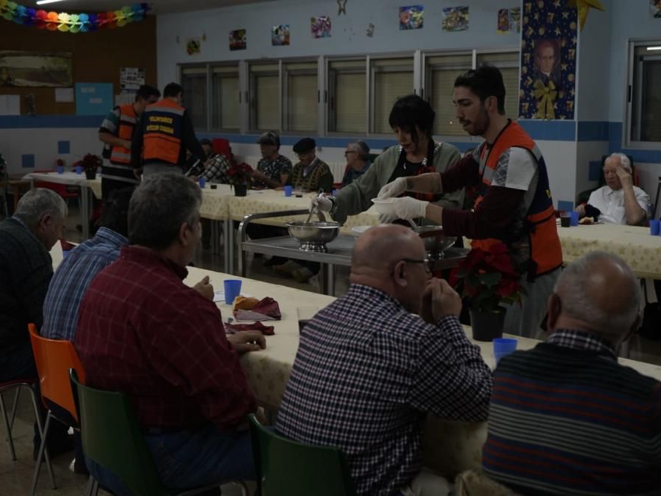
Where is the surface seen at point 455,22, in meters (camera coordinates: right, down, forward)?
(1.26, -2.28, 9.08)

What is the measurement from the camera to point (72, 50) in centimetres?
1273

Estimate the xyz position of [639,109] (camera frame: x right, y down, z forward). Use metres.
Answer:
(2.75, -1.23, 7.99)

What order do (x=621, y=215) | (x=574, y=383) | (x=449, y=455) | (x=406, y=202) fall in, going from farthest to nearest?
(x=621, y=215)
(x=406, y=202)
(x=449, y=455)
(x=574, y=383)

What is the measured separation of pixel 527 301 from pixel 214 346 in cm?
127

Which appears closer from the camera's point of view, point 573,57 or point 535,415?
point 535,415

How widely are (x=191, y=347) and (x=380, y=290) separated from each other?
528 millimetres

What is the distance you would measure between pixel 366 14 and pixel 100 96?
4904 millimetres

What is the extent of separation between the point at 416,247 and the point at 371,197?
2189 mm

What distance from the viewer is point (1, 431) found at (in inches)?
161

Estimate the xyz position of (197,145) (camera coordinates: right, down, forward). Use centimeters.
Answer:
(-114, -88, 768)

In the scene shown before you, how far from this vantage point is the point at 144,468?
2.31 meters

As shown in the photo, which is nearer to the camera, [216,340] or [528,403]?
[528,403]

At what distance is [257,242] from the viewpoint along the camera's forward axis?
4518 mm

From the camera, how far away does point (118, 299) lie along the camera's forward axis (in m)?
2.34

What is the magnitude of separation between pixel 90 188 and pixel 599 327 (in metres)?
8.03

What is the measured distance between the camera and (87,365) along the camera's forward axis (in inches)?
97.0

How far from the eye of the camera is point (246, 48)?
37.9 ft

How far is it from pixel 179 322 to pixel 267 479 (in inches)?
18.1

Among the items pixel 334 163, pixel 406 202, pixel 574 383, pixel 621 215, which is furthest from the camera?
pixel 334 163

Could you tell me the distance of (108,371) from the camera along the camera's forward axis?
7.75 ft

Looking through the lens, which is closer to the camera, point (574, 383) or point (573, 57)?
point (574, 383)

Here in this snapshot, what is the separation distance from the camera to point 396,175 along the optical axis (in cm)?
409
